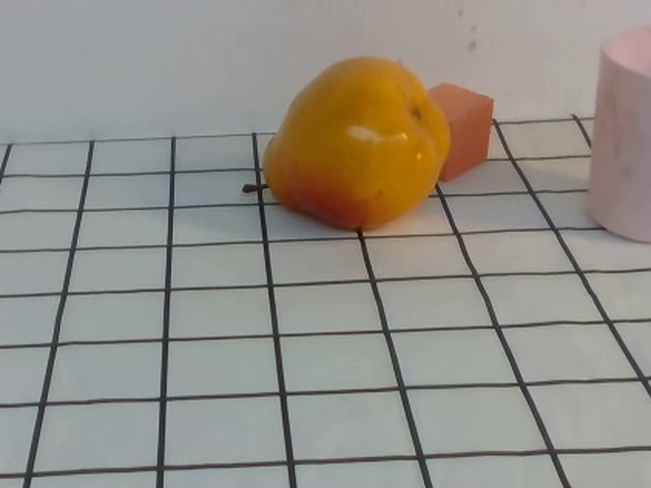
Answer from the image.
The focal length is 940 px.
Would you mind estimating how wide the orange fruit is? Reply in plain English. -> The orange fruit: about 0.082 meters.
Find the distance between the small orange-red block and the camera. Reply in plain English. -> Depth: 0.516 meters.
